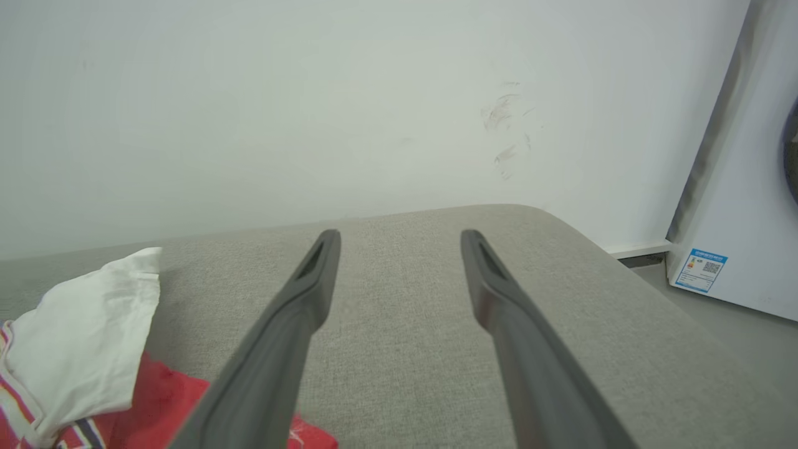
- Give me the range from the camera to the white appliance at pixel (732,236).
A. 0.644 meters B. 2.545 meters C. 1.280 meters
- A
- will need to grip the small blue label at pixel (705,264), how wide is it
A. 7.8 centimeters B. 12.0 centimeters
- A
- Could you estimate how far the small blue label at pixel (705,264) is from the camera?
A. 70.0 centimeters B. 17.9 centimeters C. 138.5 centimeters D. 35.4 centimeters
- A
